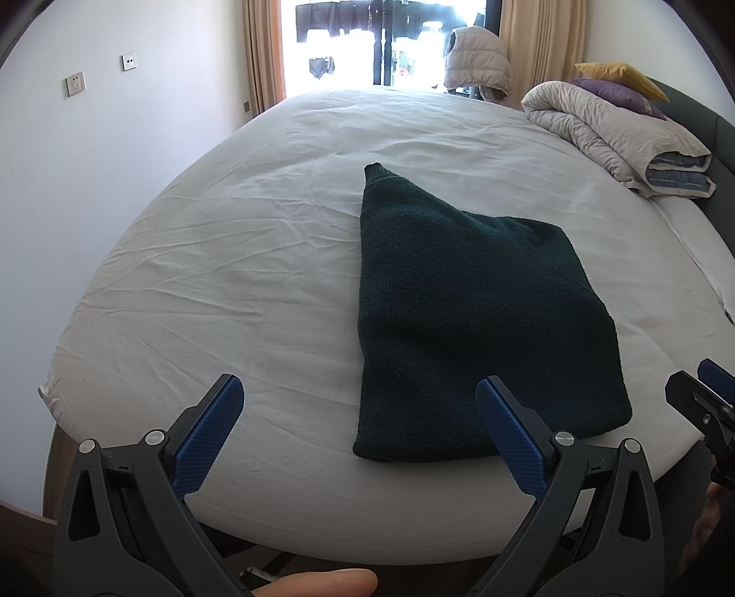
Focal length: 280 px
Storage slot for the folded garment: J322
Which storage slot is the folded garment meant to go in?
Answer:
The folded garment should go in slot J322.
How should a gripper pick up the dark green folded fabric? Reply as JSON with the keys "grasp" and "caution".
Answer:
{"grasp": "pinch the folded layers together at one edge and lift slowly", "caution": "avoid catching the cloth underneath or letting the folds come open"}
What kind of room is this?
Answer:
A bedroom
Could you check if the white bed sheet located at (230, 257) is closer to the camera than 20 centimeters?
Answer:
Nope.
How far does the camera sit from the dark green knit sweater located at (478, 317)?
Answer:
20.2 centimeters.
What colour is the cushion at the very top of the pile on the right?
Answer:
Mustard yellow
